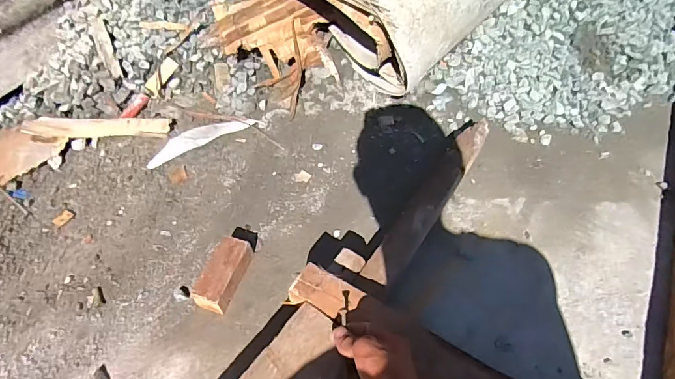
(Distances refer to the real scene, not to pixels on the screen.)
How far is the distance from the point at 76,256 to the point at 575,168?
0.892m

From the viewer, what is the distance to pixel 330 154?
0.838 m

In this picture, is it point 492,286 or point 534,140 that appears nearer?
point 492,286

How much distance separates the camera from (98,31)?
98.0cm

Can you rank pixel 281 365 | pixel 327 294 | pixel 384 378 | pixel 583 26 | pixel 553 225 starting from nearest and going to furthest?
pixel 384 378 < pixel 281 365 < pixel 327 294 < pixel 553 225 < pixel 583 26

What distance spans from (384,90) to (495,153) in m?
0.258

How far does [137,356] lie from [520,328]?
539mm

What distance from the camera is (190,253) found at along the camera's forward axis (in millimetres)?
701

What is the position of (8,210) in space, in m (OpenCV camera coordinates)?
(-0.592, 0.038, 0.774)

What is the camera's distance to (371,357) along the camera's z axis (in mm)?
395

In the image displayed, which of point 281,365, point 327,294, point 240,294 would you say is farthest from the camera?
point 240,294

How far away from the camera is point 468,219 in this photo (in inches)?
28.77

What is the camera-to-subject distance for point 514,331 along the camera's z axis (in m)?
0.610

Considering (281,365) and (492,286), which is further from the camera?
(492,286)

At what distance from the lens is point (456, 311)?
620mm

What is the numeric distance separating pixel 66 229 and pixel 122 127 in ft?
0.808

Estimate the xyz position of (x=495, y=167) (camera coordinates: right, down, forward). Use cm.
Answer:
(29.3, -4.0, 79.7)

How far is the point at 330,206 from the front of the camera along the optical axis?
2.481 feet

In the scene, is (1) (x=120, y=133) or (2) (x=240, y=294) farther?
(1) (x=120, y=133)

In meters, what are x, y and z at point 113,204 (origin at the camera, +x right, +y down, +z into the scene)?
(-0.405, 0.027, 0.779)

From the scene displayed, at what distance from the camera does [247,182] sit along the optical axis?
80.0 cm

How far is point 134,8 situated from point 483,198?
0.879m

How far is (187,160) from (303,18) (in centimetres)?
38.0
